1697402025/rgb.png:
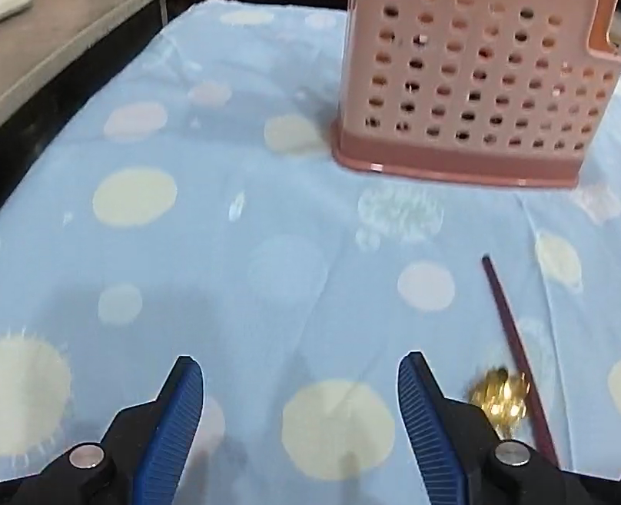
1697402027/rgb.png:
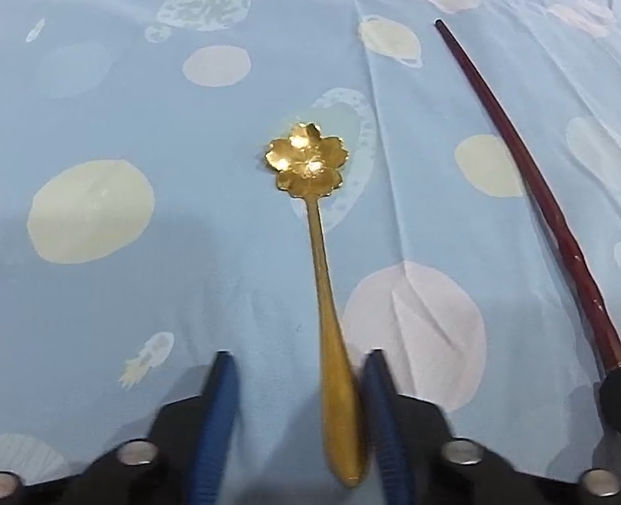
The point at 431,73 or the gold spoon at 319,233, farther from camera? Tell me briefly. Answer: The more distant is the point at 431,73.
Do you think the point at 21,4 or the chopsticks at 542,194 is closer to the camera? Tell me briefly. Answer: The chopsticks at 542,194 are closest.
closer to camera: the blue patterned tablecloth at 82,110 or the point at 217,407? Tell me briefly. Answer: The point at 217,407 is closer to the camera.
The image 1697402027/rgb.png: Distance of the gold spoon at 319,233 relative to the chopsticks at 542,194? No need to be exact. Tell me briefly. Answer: I'd say 94 millimeters.
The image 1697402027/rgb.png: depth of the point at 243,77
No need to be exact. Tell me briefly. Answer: Roughly 196 millimeters from the viewpoint.
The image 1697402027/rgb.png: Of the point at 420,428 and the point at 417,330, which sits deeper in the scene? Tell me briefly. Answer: That would be the point at 417,330.
